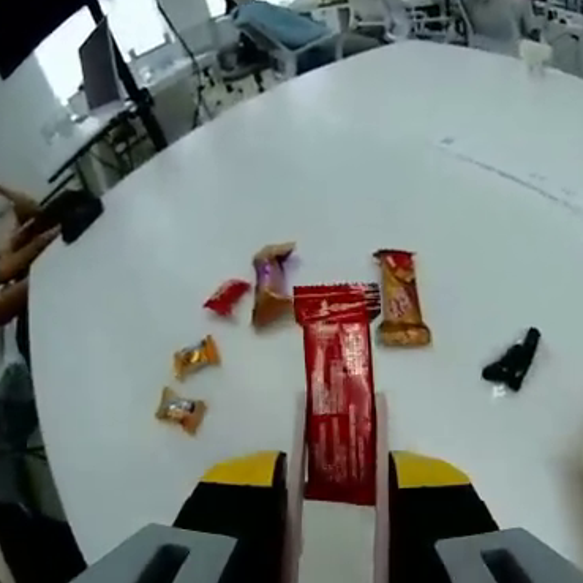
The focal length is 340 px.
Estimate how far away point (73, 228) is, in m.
0.45
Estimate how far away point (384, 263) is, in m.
0.26
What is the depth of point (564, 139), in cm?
35.9
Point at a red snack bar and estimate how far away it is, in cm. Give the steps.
Location: (332, 313)
Opposite edges: (308, 397), (374, 393)
Span in the image = sqrt((374 - 308)^2 + (397 - 393)^2) = 66 px
Actual span: about 2.5 cm
Depth = focal length * actual span / span in the image = 340 * 2.5 / 66 = 12.9 cm
